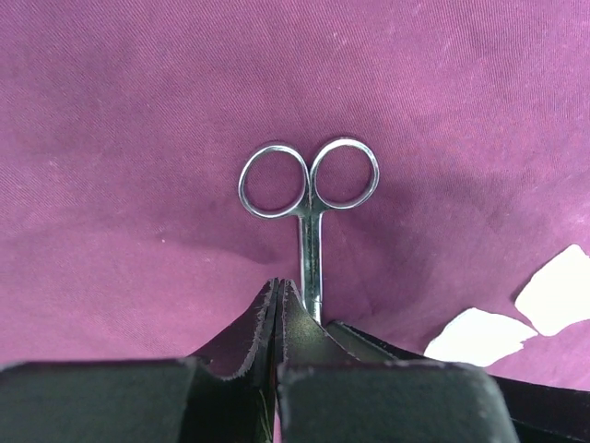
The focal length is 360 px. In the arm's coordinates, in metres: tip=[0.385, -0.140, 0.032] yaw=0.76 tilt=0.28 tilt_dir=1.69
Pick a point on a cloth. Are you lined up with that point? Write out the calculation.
Cloth: pixel (140, 103)
Going straight down, the gripper lands at: (276, 259)
Error right in the image ≈ -0.041 m
Error up in the image ≈ 0.071 m
Image right, in the arm's axes = (cos(yaw), sin(yaw)) = (cos(0.76), sin(0.76)) = (0.725, 0.689)
Image up, in the arm's axes = (-sin(yaw), cos(yaw)) = (-0.689, 0.725)
Move = error right × image right + error up × image up = -0.041 × (0.725, 0.689) + 0.071 × (-0.689, 0.725) = (-0.079, 0.023) m
Target = tip + move = (0.385, -0.140) + (-0.079, 0.023) = (0.306, -0.117) m
Length of the move = √((-0.079)² + 0.023²) = 0.082 m
Lined up (within 0.02 m)? 0.082 ≥ 0.02, so no
